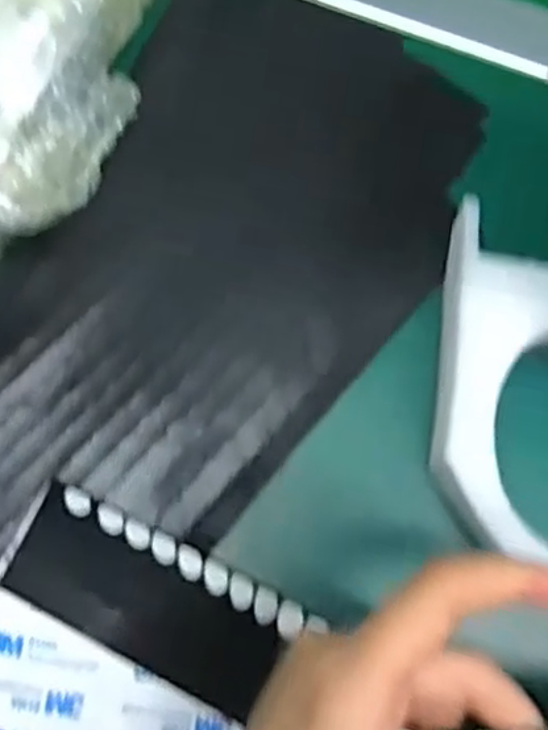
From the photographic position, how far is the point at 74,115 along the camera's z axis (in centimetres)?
31.1

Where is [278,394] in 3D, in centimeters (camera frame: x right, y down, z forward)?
(0.1, 0.9, 32.6)

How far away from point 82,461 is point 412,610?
14.0 centimetres

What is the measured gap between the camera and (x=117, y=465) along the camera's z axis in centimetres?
31.3

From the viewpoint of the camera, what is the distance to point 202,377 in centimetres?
31.8

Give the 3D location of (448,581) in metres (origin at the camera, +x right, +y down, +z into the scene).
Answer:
(0.046, 0.053, 0.232)

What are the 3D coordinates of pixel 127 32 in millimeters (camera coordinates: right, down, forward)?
(-71, -160, 352)

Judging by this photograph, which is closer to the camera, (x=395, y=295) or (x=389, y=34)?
(x=395, y=295)

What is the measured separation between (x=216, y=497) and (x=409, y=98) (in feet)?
0.657

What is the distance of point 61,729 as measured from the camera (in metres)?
0.298

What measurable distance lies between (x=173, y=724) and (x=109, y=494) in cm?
7.6

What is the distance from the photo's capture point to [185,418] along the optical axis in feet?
1.038

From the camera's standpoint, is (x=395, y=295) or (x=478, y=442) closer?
(x=478, y=442)

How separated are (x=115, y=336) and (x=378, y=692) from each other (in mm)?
162

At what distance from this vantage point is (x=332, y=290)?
335mm

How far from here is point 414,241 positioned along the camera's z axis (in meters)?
0.346

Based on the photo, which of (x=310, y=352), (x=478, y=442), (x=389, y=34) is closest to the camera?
(x=478, y=442)

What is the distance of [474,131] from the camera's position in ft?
1.175

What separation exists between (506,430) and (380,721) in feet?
0.527

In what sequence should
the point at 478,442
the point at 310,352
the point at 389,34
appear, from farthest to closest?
the point at 389,34 → the point at 310,352 → the point at 478,442

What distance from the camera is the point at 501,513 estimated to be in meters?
0.292

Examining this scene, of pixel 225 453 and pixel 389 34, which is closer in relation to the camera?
pixel 225 453

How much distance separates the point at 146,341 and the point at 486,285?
0.135 meters
